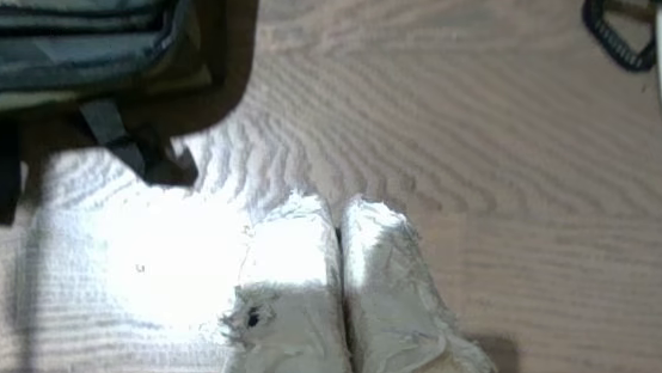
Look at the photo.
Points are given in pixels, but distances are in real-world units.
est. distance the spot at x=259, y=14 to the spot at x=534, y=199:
27.9 cm.
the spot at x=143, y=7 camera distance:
48.4 cm.
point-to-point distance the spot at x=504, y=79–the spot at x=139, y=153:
31.4 cm.
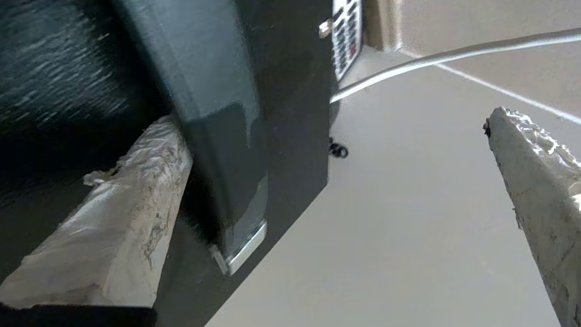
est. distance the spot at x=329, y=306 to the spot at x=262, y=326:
7.7 cm.
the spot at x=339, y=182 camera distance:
46.9 cm.
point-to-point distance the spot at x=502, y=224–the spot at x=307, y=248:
21.1 cm.
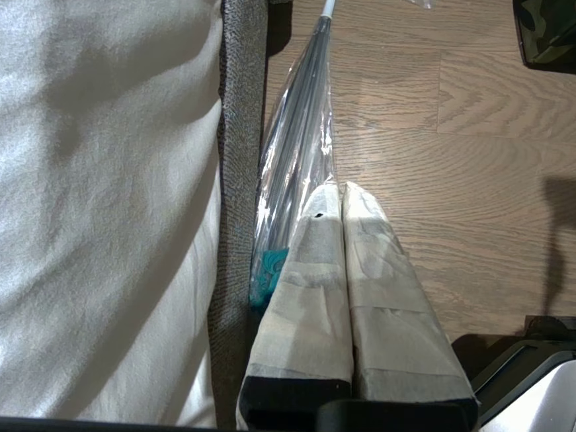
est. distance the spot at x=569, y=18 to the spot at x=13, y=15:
63.8 cm.
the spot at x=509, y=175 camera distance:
64.1 cm.
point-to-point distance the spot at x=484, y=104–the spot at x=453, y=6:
16.3 cm.
